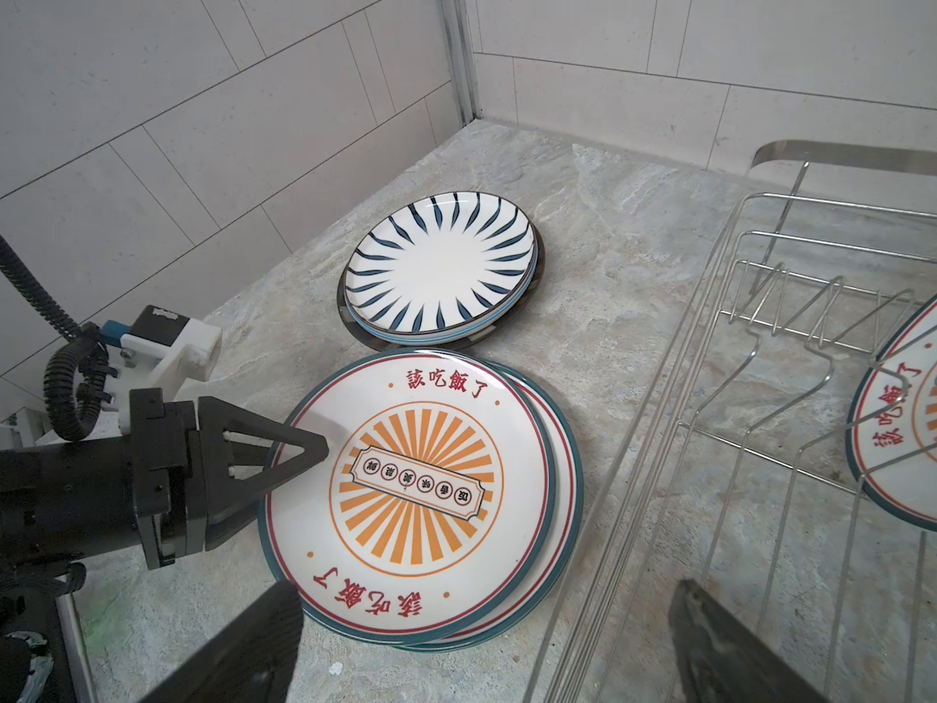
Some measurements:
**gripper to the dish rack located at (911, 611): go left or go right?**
Right

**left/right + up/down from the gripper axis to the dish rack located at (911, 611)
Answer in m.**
Right by 0.244 meters, down by 0.116 meters

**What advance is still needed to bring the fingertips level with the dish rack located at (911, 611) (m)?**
0.076 meters

